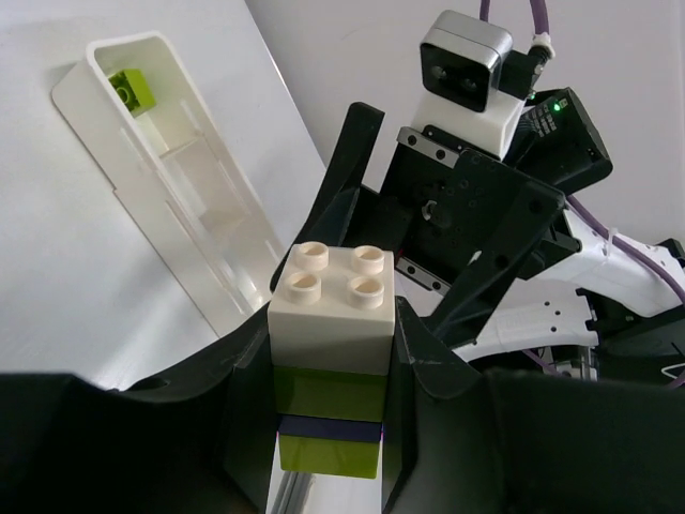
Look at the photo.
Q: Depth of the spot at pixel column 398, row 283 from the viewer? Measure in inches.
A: 37.0 in.
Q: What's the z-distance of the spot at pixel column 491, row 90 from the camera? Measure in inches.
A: 8.8 in.
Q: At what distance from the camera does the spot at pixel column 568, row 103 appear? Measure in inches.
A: 10.5 in.
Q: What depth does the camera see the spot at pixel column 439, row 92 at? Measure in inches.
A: 9.6 in.
